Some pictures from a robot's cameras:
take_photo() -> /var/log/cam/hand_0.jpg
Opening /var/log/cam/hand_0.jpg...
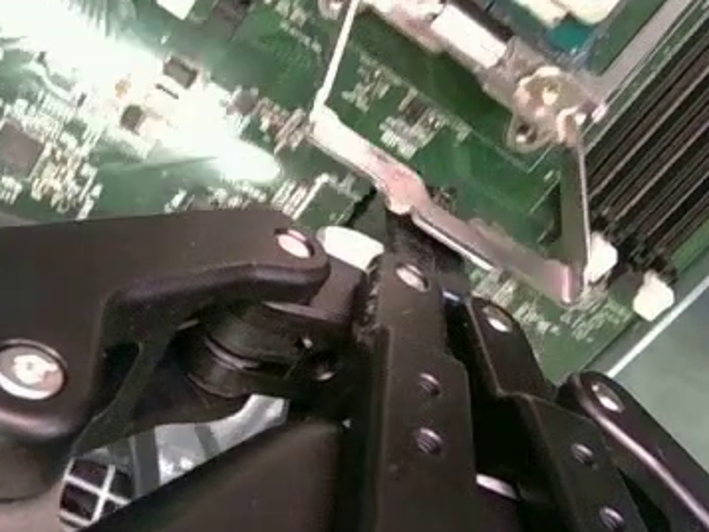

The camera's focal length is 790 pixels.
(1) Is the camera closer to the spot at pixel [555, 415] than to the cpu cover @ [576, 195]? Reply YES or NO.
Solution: YES
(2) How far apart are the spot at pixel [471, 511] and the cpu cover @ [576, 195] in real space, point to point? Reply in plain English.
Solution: Looks like 130 millimeters.
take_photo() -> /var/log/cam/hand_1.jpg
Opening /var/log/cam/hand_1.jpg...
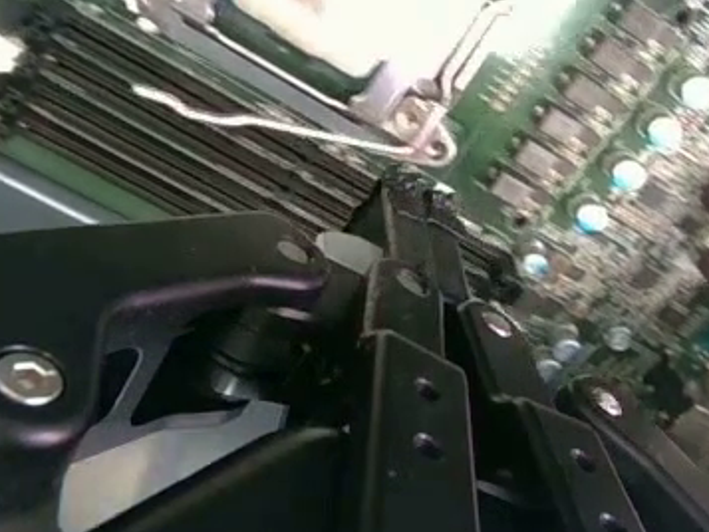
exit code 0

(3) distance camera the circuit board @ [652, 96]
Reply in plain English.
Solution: Around 203 millimeters.
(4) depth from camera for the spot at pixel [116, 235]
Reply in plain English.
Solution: I'd estimate 94 millimeters.
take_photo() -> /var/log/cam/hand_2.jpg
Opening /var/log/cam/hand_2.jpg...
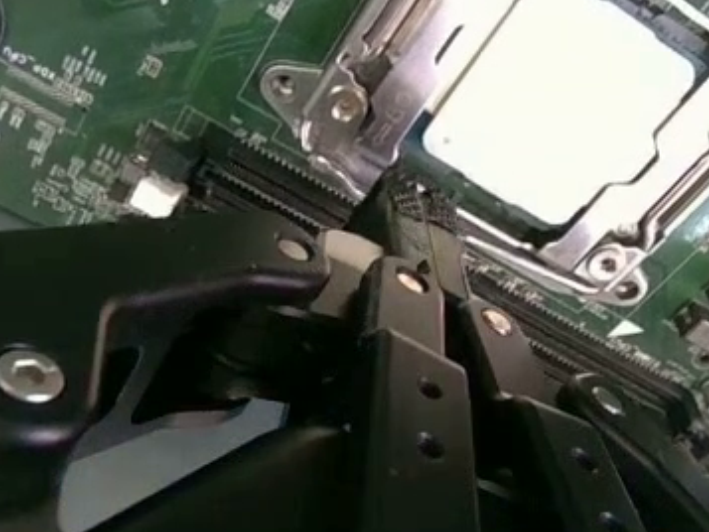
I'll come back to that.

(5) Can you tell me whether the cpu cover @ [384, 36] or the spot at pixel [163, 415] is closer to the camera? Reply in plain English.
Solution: The spot at pixel [163, 415] is nearer.
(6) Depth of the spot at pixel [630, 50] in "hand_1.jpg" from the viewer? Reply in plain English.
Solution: That's 196 millimeters.
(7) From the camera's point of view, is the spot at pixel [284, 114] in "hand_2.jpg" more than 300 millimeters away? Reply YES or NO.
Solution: NO
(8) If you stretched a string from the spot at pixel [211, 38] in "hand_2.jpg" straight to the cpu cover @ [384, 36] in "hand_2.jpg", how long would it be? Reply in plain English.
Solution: It comes to 36 millimeters.
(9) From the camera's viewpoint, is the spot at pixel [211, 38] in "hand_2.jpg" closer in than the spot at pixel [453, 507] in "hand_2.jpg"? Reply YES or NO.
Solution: NO
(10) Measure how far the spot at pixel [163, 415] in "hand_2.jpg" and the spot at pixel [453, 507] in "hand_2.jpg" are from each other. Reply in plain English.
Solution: Best guess: 43 millimeters.
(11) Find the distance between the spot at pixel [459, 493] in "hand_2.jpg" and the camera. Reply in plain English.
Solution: The camera is 78 millimeters from the spot at pixel [459, 493] in "hand_2.jpg".
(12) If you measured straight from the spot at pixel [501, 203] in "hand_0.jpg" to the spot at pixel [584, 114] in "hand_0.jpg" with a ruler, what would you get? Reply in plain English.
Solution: ~30 millimeters
